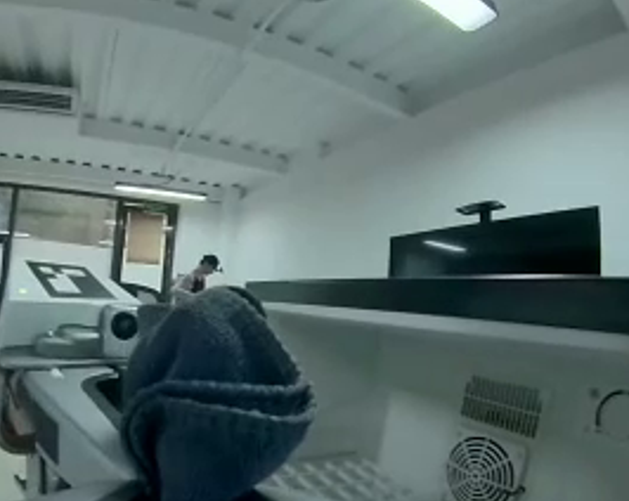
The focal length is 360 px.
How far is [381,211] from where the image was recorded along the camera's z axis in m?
3.097

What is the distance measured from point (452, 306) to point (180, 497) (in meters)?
0.168

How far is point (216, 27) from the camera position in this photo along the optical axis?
2.029 m

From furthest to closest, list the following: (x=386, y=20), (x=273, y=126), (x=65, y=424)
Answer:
(x=273, y=126)
(x=386, y=20)
(x=65, y=424)

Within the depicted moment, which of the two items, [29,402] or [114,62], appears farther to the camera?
[114,62]

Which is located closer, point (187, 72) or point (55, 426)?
point (55, 426)

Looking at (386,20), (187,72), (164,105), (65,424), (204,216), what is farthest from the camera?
(204,216)

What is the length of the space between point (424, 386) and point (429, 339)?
0.058m

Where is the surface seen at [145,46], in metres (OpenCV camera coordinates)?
(-1.074, -1.497, 2.211)

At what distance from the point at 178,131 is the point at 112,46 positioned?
145.4 cm

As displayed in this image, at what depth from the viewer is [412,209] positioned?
2.850m

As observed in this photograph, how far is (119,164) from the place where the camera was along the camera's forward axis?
12.874 ft

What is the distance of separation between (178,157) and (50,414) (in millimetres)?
4173

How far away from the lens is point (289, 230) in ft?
13.142

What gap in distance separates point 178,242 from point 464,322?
14.957 feet

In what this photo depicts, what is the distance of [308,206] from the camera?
3.821 m

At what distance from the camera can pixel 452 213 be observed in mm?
2559

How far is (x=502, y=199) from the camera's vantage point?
7.463ft

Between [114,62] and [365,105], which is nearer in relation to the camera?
[114,62]

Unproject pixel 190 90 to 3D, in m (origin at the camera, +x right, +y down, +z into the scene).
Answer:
(-0.971, -1.394, 2.858)

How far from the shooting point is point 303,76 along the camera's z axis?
250.5 cm

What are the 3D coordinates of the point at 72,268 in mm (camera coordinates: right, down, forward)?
(-162, 8, 204)

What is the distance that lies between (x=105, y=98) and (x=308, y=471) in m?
3.441
